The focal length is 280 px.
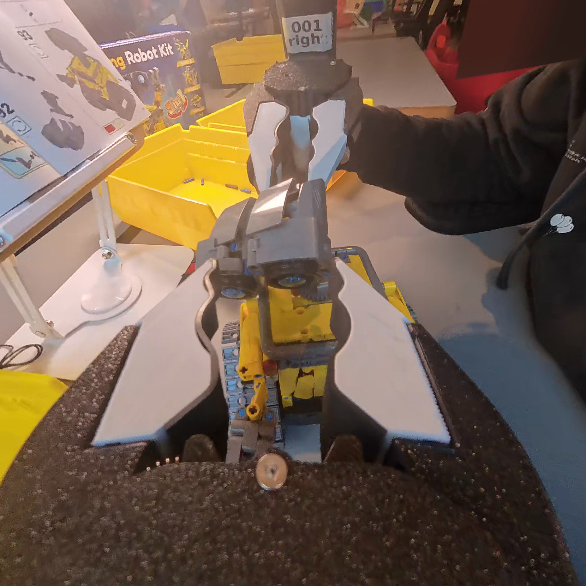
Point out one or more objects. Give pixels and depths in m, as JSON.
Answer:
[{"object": "worktop", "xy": [436, 304], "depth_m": 0.336}]

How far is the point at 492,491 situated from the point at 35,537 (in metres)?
0.081

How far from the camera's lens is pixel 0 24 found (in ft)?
0.738

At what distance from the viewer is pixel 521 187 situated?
0.379 m

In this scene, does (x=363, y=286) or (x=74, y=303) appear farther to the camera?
(x=74, y=303)

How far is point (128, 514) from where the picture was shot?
45 millimetres

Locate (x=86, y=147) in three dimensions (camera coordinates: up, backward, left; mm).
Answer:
(138, -260, 198)

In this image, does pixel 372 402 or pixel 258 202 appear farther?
pixel 258 202

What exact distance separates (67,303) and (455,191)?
53.3 centimetres

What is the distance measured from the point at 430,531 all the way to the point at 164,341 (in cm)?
7.5

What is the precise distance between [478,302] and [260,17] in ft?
13.461

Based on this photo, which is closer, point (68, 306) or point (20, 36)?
point (20, 36)

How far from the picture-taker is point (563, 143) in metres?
0.329

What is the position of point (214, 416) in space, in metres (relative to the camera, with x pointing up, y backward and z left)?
(-0.031, -0.072, 0.020)

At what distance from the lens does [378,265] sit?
38.6cm

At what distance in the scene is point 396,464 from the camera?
0.064m

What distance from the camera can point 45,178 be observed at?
0.713ft

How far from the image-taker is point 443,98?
26.32 inches
